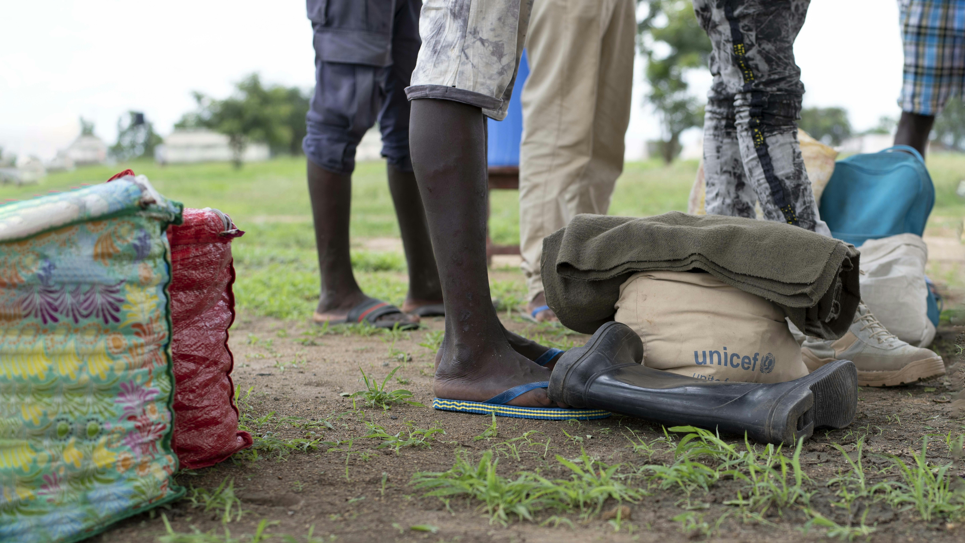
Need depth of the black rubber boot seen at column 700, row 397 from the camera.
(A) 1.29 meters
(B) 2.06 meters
(A) 1.29 meters
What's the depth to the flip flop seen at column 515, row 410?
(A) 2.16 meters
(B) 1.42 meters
(B) 1.42 meters
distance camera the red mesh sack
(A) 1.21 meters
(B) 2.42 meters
(A) 1.21 meters
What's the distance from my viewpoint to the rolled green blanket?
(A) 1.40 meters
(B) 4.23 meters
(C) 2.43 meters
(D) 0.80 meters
(A) 1.40 meters
